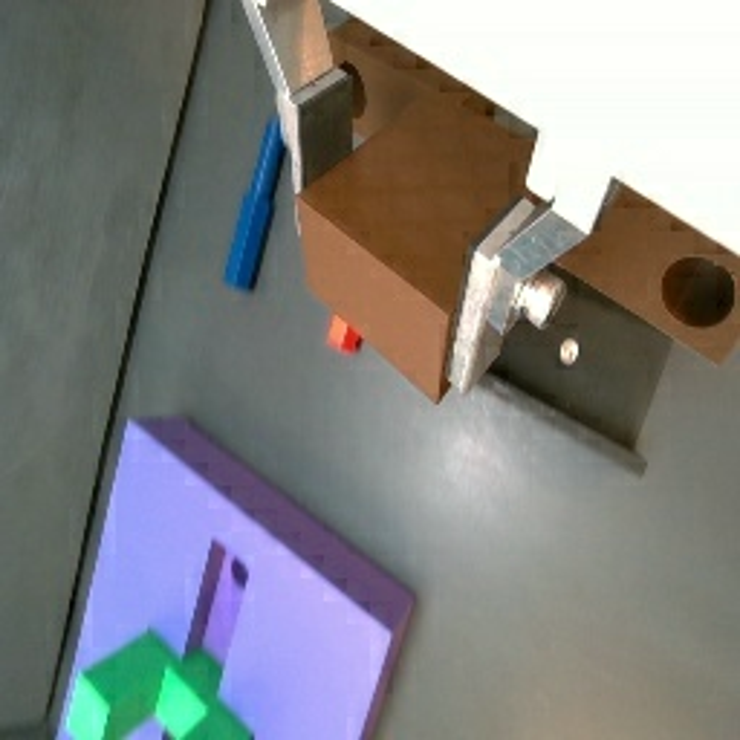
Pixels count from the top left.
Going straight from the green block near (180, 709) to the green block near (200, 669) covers 0.9 inches.
